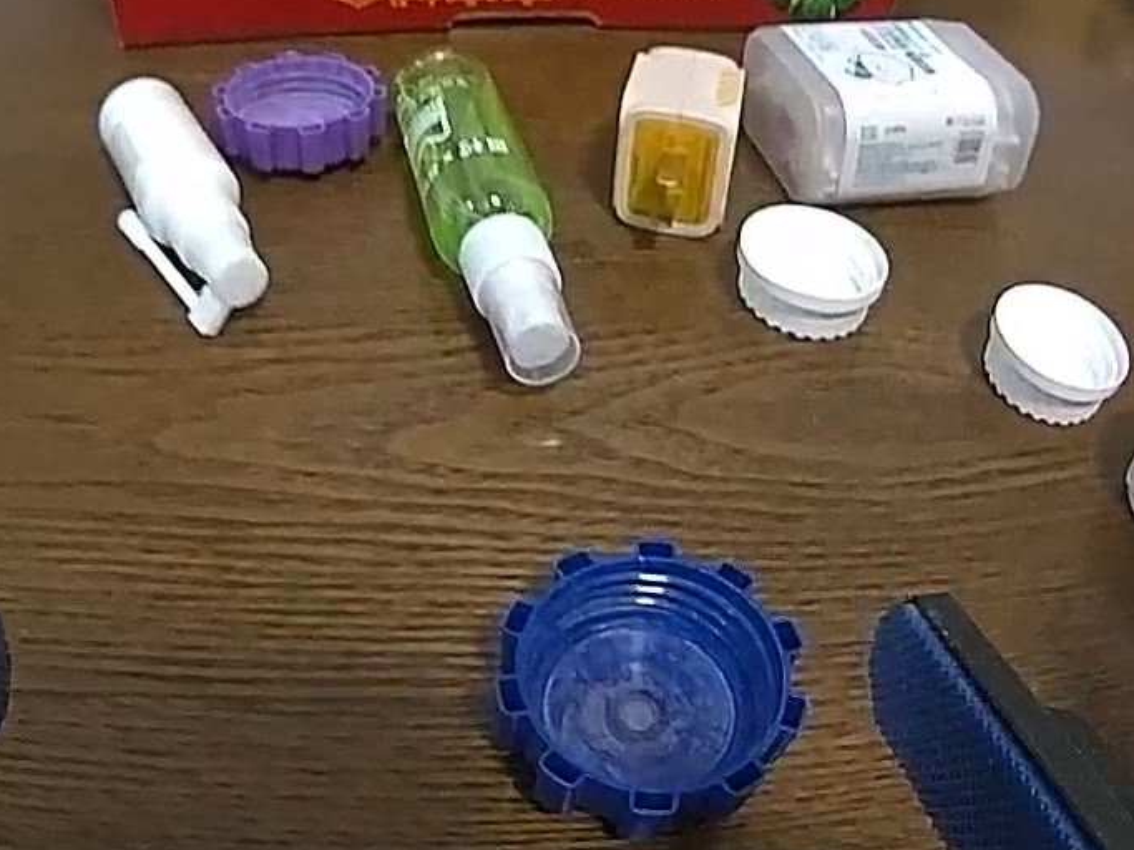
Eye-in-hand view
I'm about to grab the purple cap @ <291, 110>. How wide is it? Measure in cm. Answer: Maybe 5.2 centimeters.
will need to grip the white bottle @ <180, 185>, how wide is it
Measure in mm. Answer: Around 28 millimeters, I'd say.
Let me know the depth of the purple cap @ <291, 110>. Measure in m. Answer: The purple cap @ <291, 110> sits about 0.306 meters away.
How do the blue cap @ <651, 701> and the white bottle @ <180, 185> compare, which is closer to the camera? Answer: The blue cap is closer.
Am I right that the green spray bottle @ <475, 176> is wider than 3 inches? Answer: no
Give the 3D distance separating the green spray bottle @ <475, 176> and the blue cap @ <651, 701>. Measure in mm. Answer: Somewhere around 138 millimeters.
